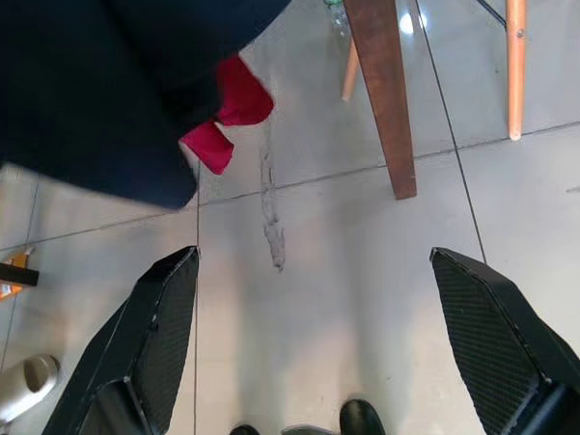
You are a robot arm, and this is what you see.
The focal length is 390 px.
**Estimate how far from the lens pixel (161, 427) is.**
I'd estimate 3.1 inches.

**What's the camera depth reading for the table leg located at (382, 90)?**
It's roughly 15.8 inches from the lens.

